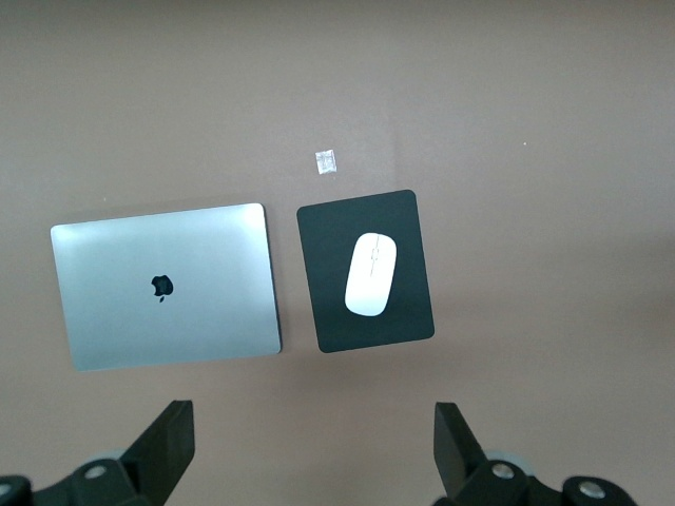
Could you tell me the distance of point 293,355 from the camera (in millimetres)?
583

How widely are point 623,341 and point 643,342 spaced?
2.7 centimetres

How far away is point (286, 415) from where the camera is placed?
1.945 ft

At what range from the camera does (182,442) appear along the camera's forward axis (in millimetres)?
142

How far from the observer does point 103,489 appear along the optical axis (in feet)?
0.324

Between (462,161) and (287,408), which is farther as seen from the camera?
(287,408)

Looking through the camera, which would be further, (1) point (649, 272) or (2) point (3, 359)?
(2) point (3, 359)

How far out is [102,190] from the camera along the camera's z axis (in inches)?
22.52

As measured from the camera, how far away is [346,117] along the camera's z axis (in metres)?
0.549

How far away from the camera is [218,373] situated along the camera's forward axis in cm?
59.1

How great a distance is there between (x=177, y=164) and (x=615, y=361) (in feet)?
2.192

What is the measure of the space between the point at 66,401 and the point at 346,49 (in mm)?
648

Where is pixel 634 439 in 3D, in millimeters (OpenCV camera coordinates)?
(417, 258, 576)

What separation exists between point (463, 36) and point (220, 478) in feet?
2.336

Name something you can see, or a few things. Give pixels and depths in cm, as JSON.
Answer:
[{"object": "small white scrap", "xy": [326, 160], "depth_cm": 55.6}]

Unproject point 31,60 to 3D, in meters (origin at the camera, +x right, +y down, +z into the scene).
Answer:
(-0.427, -0.272, 0.559)

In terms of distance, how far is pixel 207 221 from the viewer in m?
0.561
